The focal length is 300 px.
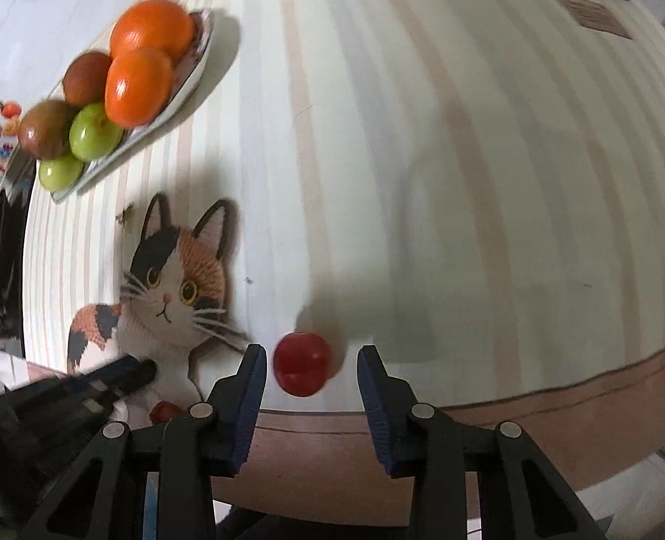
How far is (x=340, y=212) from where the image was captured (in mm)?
152

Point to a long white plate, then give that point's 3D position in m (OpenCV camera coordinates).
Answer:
(203, 56), at (-0.089, -0.154, 0.162)

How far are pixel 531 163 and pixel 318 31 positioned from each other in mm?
166

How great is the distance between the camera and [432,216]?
139mm

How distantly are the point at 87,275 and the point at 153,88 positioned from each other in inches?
7.41

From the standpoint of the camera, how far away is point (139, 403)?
0.605ft

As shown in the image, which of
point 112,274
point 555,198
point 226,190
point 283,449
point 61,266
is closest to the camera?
point 555,198

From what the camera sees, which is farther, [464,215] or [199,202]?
[199,202]

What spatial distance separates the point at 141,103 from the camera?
0.15 meters

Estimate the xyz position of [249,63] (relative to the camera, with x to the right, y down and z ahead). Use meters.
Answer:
(-0.059, -0.156, 0.183)

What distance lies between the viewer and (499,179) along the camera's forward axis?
129 millimetres

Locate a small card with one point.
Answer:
(591, 12)

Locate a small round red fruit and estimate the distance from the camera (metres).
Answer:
(301, 369), 0.129 metres

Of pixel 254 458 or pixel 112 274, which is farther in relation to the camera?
pixel 112 274

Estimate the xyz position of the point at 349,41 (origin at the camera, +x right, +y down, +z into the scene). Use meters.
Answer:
(0.014, -0.153, 0.160)

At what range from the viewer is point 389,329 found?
5.51 inches

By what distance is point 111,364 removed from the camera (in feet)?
0.45

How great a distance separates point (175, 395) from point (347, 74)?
0.24 m

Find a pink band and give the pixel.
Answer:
(557, 409)

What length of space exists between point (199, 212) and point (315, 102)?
10.1 centimetres

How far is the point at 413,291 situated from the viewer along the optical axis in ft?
0.45
